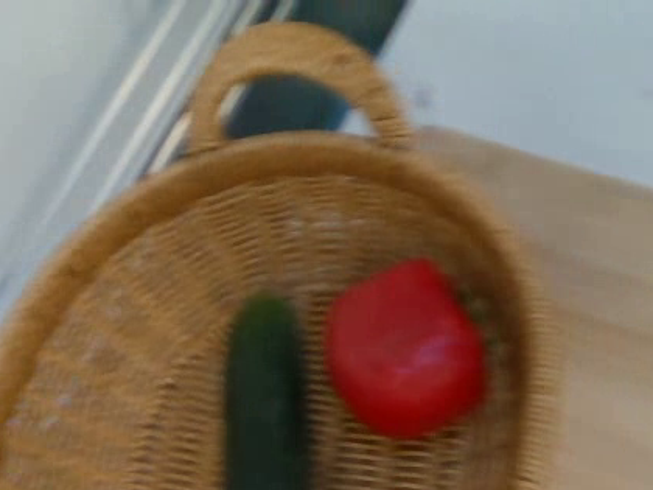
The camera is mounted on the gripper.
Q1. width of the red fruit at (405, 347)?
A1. about 6.4 cm

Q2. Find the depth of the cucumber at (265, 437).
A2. about 40.9 cm

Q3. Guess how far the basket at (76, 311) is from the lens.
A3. about 45.7 cm

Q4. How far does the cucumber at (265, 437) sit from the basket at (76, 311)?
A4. about 12.2 cm

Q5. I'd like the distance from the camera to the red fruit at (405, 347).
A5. about 38.2 cm

